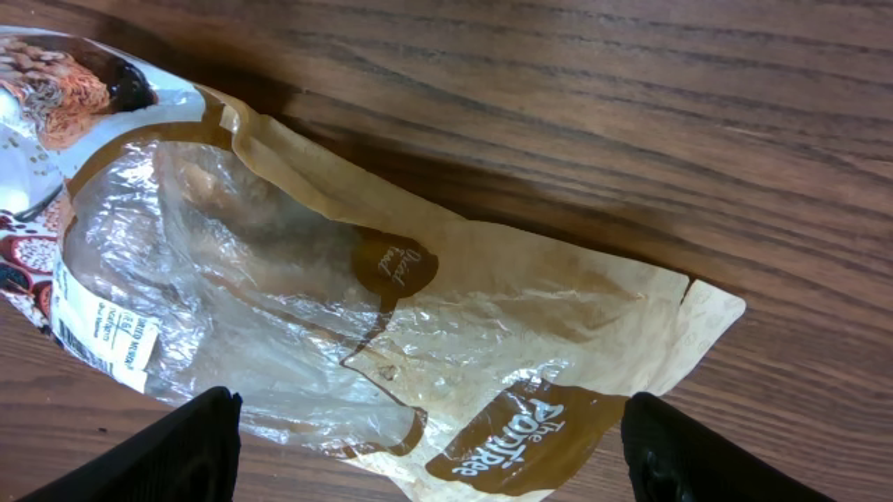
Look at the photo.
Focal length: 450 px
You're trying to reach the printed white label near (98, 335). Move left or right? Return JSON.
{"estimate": "left"}
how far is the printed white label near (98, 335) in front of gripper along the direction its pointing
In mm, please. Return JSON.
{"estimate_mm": 41}
